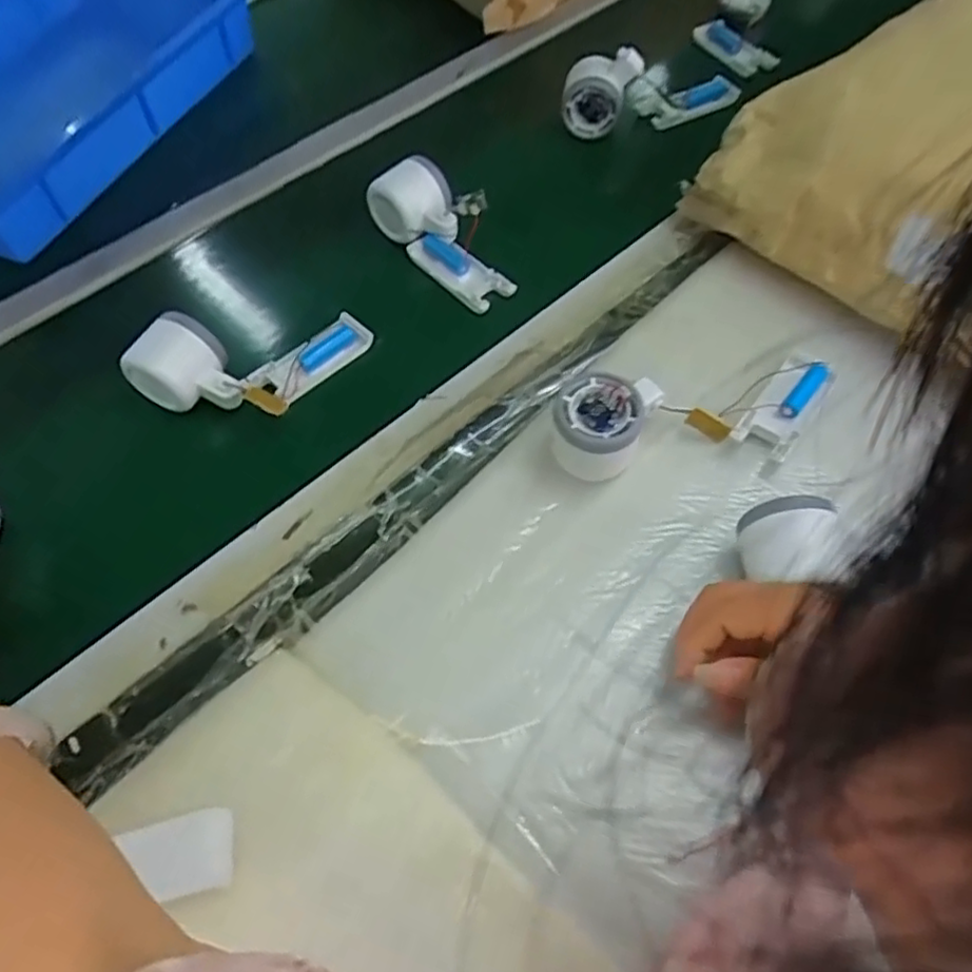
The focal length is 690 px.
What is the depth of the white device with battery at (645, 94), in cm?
70.9
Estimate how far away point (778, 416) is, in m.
0.451
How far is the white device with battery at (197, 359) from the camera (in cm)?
53.0
